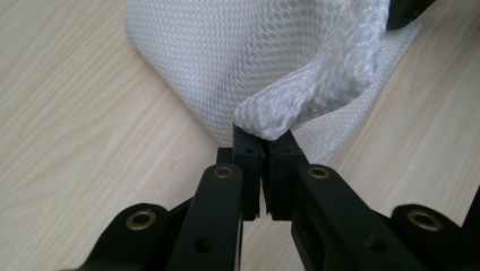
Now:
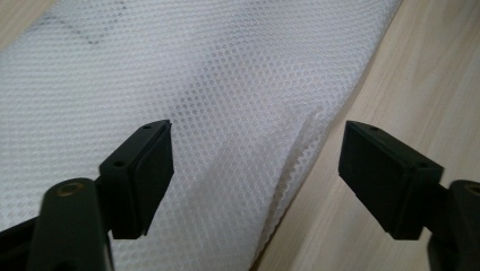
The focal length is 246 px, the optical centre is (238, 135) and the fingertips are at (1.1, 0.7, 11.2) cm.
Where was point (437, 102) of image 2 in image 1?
[427, 111]
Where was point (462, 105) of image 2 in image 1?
[448, 116]
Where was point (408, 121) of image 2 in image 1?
[402, 124]
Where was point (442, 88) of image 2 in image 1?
[432, 101]
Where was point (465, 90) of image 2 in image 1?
[451, 104]
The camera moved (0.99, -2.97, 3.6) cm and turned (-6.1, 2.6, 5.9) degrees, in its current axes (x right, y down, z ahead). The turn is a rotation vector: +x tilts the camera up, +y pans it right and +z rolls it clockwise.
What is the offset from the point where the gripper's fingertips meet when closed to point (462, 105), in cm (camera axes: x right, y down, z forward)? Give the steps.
In image 1: (448, 116)
Lens distortion: small
With the camera's turn undone = (448, 116) rotated by (6.1, -2.6, -5.9) degrees = (429, 70)
Disparity in y = 70 - 105 = -35 px
Pixels from centre = 70 - 135 = -65 px
Depth = (focal length * move down - pixels from centre * move ahead) / disparity = (246 * (-2.97) - (-65) * 3.6) / (-35) = (-730.62 - (-234)) / (-35) = -496.62 / (-35) = 14.2 cm
Right of the camera ~ 13.1 cm
Down from the camera ~ -1.7 cm
Offset = (right, down, depth) - fingertips = (13.1, -1.7, 14.2) - (1.1, 0.7, 11.2) = (12.0, -2.4, 3.0) cm
Between the fingers? no
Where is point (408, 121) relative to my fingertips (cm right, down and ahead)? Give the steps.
In image 1: (402, 124)
Lens distortion: small
With the camera's turn undone = (402, 124) rotated by (6.1, -2.6, -5.9) degrees = (385, 82)
Disparity in y = 82 - 121 = -39 px
Pixels from centre = 82 - 135 = -53 px
Depth = (focal length * move down - pixels from centre * move ahead) / disparity = (246 * (-2.97) - (-53) * 3.6) / (-39) = (-730.62 - (-190.8)) / (-39) = -539.82 / (-39) = 13.8 cm
Right of the camera = (x - centre x) * depth / focal length = (408 - 238) * 13.8 / 246 = 9.5 cm
Down from the camera = (y - centre y) * depth / focal length = (121 - 135) * 13.8 / 246 = -0.8 cm
Offset = (right, down, depth) - fingertips = (9.5, -0.8, 13.8) - (1.1, 0.7, 11.2) = (8.4, -1.5, 2.6) cm
Between the fingers? no
